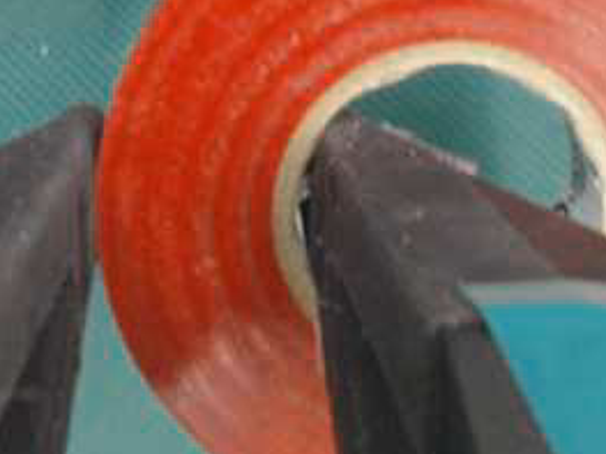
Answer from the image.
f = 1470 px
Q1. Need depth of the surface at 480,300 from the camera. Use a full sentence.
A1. Looking through the camera, the surface at 480,300 is about 0.10 m away.

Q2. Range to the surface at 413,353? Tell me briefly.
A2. The camera depth at the surface at 413,353 is 0.10 m.

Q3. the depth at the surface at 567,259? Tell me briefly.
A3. The surface at 567,259 sits 0.11 m from the camera.

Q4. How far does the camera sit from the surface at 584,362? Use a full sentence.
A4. The surface at 584,362 lies at roughly 0.09 m from the camera.

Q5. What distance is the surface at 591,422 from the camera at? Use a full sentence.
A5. Along the camera's viewing axis, the surface at 591,422 is 0.09 m out.

